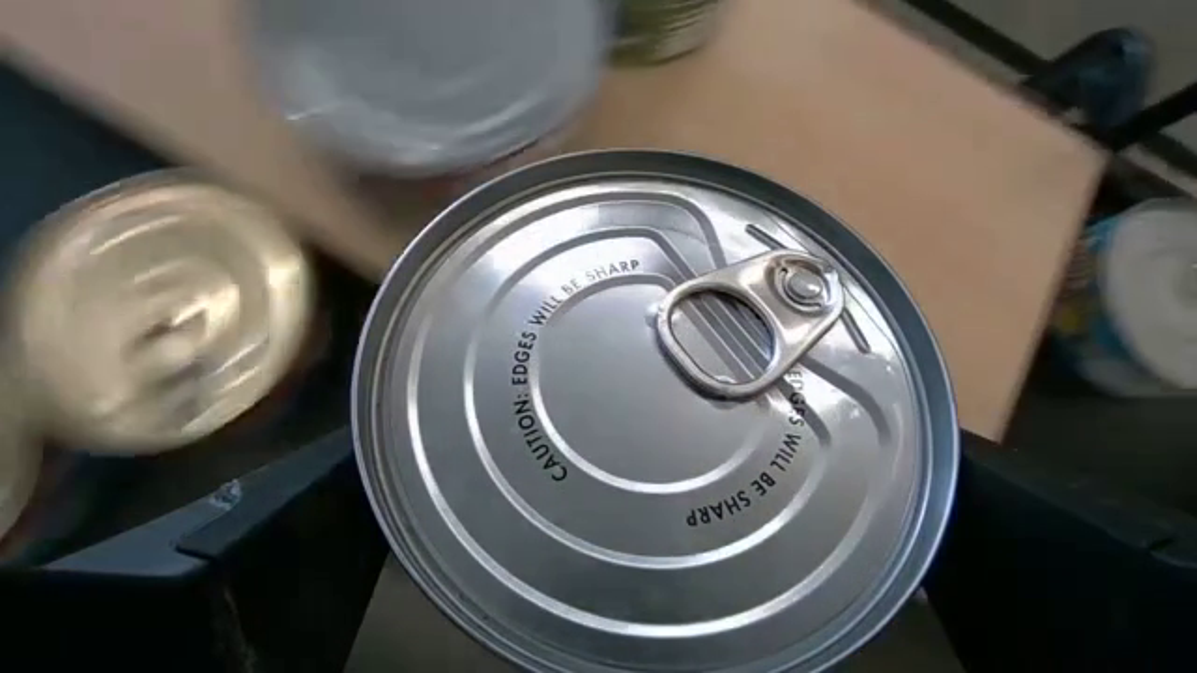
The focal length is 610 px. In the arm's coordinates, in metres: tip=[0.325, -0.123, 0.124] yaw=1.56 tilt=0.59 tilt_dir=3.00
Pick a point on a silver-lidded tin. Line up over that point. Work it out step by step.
Silver-lidded tin: pixel (659, 455)
Spot straight below the gripper: (656, 441)
Gap right in the picture ≈ -0.004 m
Gap up in the picture ≈ -0.004 m
Picture right, in the arm's axes = (cos(yaw), sin(yaw)) = (cos(1.56), sin(1.56)) = (0.011, 1.000)
Picture up, in the arm's axes = (-sin(yaw), cos(yaw)) = (-1.000, 0.011)
Move = gap right · picture right + gap up · picture up = -0.004 · (0.011, 1.000) + (-0.004) · (-1.000, 0.011) = (0.004, -0.004) m
Target = tip + move = (0.325, -0.123) + (0.004, -0.004) = (0.329, -0.127) m
Length of the move = √(0.004² + (-0.004)²) = 0.006 m
Lined up before the move (within 0.02 m)? 0.006 < 0.02, so yes
